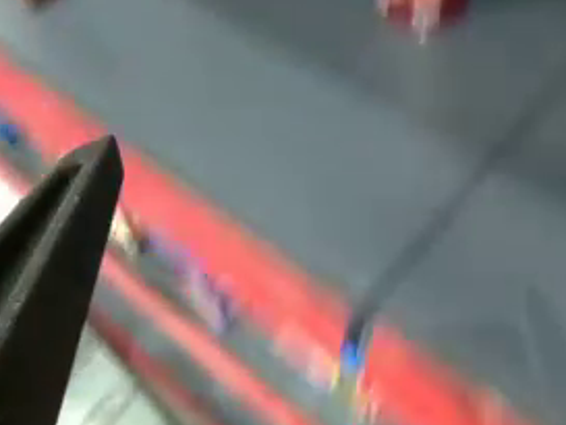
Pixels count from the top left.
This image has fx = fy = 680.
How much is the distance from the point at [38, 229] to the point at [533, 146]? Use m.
0.340 m
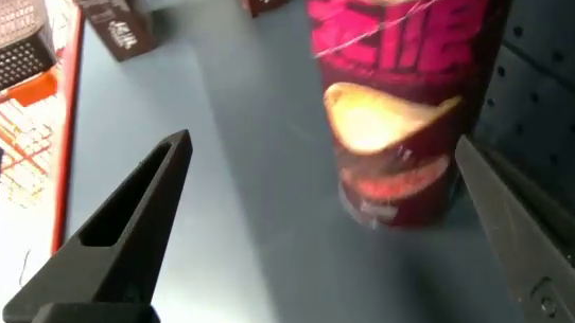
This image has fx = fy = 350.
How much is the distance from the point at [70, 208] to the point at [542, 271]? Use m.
0.299 m
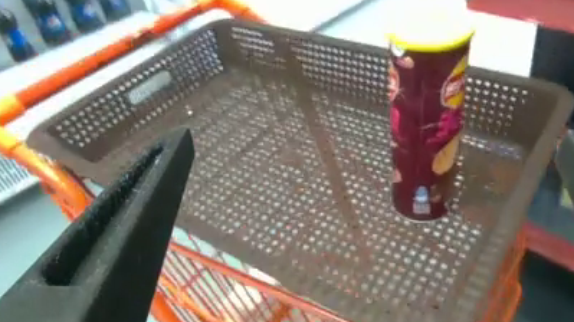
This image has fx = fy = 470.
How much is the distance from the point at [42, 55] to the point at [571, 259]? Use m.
1.602 m
